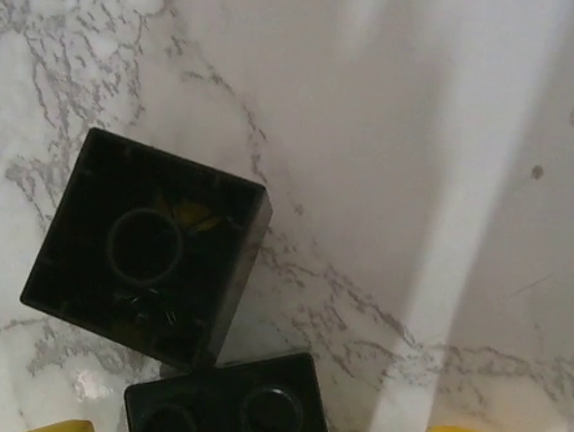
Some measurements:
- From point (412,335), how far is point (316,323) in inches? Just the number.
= 0.7
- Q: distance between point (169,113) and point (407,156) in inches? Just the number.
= 2.0
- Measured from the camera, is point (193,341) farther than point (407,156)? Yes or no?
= No
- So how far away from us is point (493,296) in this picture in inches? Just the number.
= 3.9
